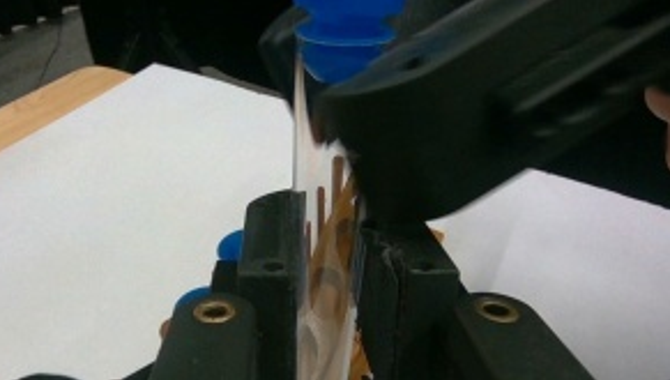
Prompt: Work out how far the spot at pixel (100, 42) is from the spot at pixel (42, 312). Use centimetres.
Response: Approx. 128.9 cm.

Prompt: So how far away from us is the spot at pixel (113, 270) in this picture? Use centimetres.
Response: Approx. 28.2 cm.

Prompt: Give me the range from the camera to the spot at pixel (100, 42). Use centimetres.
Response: Approx. 134.6 cm.

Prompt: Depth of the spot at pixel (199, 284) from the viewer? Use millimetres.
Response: Approx. 280 mm.

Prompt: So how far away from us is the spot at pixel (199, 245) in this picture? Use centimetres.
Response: Approx. 30.5 cm.

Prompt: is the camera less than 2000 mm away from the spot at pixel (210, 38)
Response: Yes.

